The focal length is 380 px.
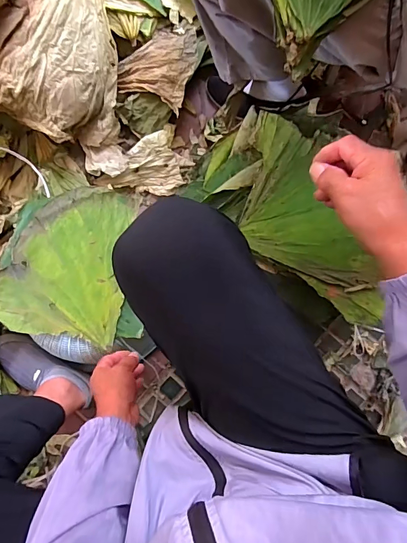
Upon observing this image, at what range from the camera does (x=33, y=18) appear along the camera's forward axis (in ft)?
2.363

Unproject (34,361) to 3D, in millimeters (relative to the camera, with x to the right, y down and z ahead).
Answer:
(-352, 187, 795)

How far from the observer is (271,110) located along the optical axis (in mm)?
783

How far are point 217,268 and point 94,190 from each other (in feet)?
1.507

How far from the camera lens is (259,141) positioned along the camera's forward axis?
77.2 cm

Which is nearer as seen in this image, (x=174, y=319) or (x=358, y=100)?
(x=174, y=319)

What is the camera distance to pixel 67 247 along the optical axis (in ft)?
2.456

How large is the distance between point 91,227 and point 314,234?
432 mm

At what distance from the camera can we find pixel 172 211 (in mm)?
385

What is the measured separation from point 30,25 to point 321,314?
0.798 metres

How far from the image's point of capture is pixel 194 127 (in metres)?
0.899

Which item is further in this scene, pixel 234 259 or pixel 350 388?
pixel 350 388

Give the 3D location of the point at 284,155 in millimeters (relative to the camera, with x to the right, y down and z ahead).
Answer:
(156, -223, 732)

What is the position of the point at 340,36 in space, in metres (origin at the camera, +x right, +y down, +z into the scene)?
(0.201, -0.343, 0.557)

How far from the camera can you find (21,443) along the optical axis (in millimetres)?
553

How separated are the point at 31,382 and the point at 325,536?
727 mm

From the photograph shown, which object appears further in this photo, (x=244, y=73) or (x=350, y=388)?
(x=350, y=388)

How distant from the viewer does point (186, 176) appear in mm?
886

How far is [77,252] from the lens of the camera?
0.744 meters

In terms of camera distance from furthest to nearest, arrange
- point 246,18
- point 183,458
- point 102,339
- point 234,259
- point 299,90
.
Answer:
point 299,90
point 102,339
point 246,18
point 183,458
point 234,259

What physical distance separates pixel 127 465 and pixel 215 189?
1.668ft

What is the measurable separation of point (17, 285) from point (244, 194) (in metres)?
0.486

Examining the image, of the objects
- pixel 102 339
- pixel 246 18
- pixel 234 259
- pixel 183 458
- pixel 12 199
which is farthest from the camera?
pixel 12 199
